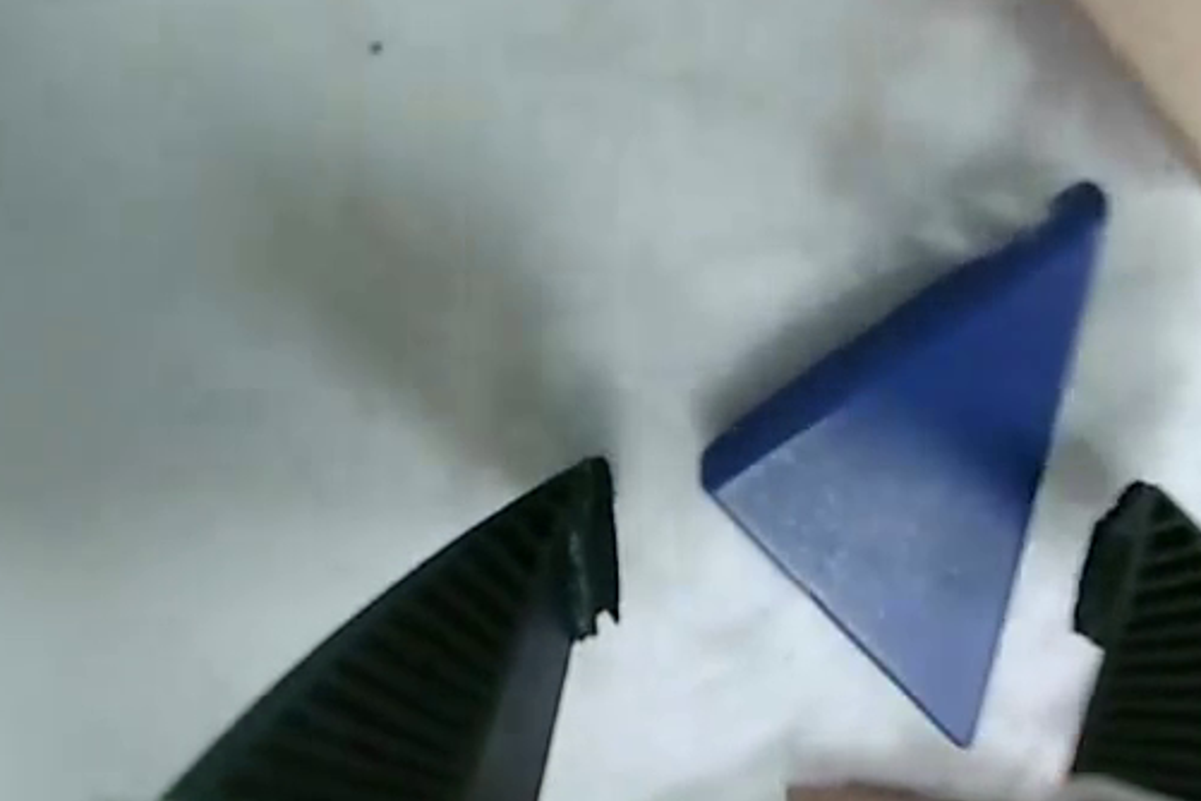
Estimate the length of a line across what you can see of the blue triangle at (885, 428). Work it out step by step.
Physical span ≈ 3.3 cm
Edge pixels: (769, 397), (1042, 470)
Apparent span = √((1042 − 769)² + (470 − 397)²) = 283 px
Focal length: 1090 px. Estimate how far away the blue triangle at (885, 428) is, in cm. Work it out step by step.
Depth = focal length × physical span / apparent span = 1090 × 3.3 / 283 = 12.7 cm
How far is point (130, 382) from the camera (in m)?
0.129
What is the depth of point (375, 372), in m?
0.129
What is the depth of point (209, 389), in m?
0.130
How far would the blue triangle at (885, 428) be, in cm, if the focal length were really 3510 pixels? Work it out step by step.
Depth = focal length × physical span / apparent span = 3510 × 3.3 / 283 = 40.9 cm
